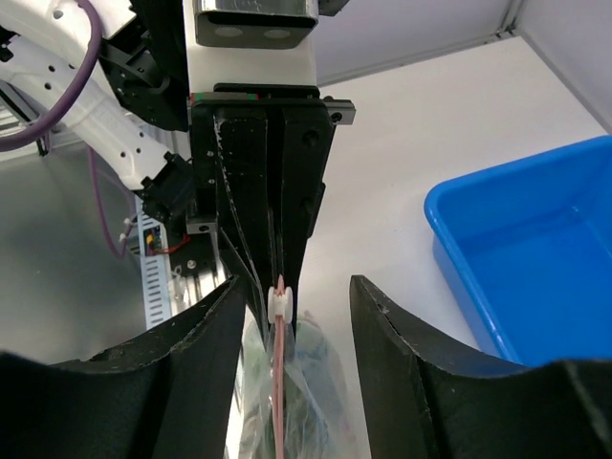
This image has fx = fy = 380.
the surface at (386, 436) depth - 8.8 cm.
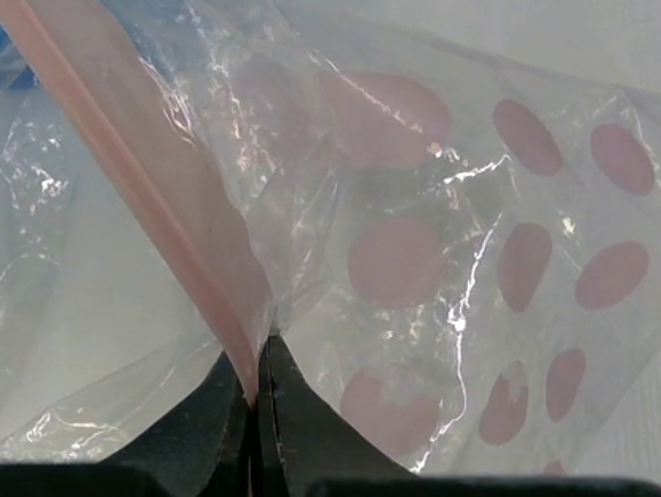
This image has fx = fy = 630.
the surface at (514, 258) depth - 35.2 cm.
